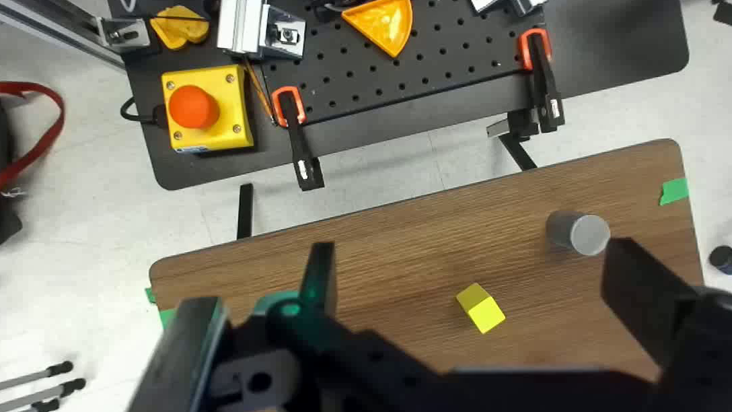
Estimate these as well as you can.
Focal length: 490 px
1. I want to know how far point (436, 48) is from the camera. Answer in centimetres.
I'd say 51.6 centimetres.
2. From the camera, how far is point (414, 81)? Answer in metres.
Depth: 0.516 metres.
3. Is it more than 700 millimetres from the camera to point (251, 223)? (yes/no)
Yes
